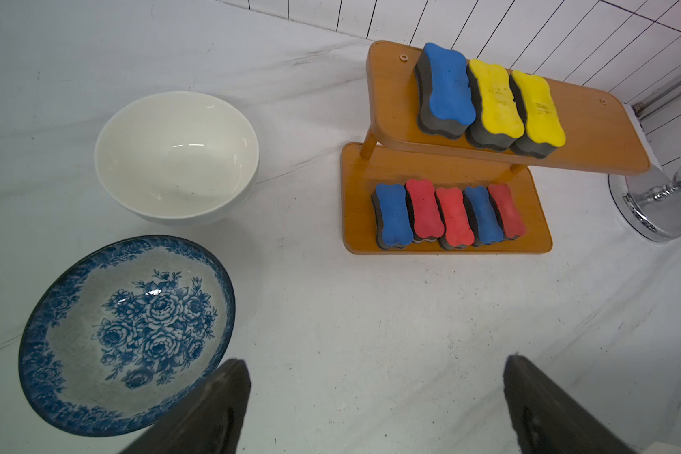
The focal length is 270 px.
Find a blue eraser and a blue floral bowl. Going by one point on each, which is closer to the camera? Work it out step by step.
Blue eraser: pixel (482, 219), depth ≈ 32.8 cm
Blue floral bowl: pixel (128, 329), depth ≈ 21.6 cm
Depths: 21.6 < 32.8
Closer to the camera: blue floral bowl
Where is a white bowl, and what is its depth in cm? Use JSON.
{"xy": [177, 152], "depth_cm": 27.8}
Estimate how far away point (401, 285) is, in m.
0.30
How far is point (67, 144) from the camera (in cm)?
26.3
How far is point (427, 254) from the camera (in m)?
0.33
